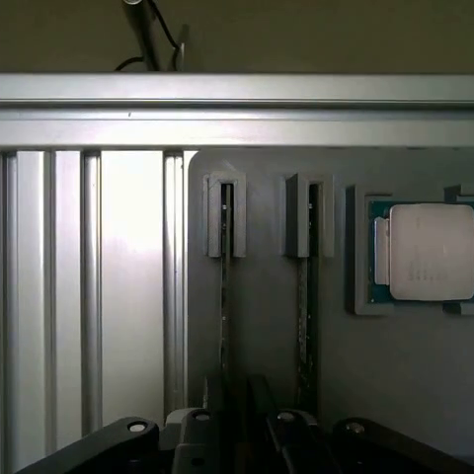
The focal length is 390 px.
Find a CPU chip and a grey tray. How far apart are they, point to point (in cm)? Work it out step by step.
CPU chip: at (429, 252), depth ~ 16.7 cm
Grey tray: at (404, 396), depth ~ 17.9 cm
Gap in the image plane ~ 6.8 cm
Depth gap = 17.9 - 16.7 = 1.2 cm
Total distance = sqrt(gap in the image plane**2 + depth gap**2) = sqrt(6.8**2 + 1.2**2) = 6.9 cm
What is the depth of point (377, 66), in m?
1.061
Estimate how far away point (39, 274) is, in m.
0.190
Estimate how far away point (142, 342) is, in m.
0.190
